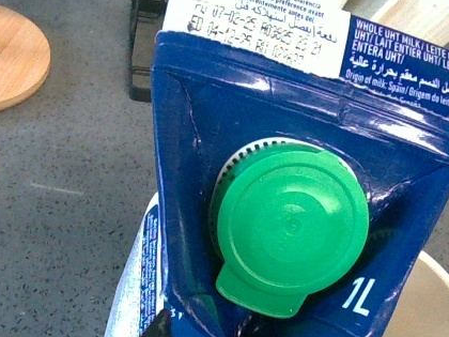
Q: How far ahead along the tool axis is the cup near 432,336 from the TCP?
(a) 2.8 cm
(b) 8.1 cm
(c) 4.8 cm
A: b
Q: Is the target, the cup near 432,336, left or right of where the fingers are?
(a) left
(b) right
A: b
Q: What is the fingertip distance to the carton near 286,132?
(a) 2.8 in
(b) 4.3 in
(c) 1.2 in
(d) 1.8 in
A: d
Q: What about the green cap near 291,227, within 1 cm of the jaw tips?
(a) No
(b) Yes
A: a
